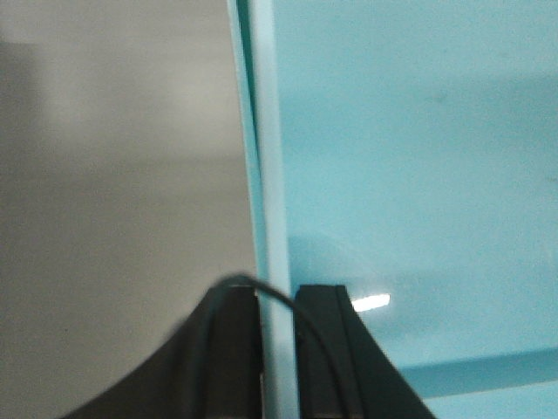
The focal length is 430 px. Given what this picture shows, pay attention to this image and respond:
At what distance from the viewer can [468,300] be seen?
0.611 feet

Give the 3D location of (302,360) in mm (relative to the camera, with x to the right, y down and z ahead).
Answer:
(6, 31, 80)

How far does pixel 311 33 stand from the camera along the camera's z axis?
189 mm

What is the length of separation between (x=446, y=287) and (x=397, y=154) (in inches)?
2.39

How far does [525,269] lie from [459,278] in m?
0.036

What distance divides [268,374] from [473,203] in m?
0.138

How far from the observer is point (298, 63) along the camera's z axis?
0.190 m

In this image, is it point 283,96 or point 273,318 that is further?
point 283,96

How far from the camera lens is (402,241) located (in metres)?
0.182

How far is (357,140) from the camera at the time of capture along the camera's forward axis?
184mm

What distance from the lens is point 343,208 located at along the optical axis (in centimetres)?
18.1

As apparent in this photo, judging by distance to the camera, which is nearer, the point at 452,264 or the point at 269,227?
the point at 269,227

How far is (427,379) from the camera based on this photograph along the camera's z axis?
190 millimetres

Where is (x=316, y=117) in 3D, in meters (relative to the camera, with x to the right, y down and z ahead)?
(0.021, -0.031, 0.184)

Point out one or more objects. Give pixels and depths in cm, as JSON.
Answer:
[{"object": "pale sky-blue bin", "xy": [411, 157], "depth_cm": 18.5}]

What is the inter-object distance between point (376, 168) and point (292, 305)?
108 mm

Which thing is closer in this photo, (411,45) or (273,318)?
(273,318)

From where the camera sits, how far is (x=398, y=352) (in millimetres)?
189
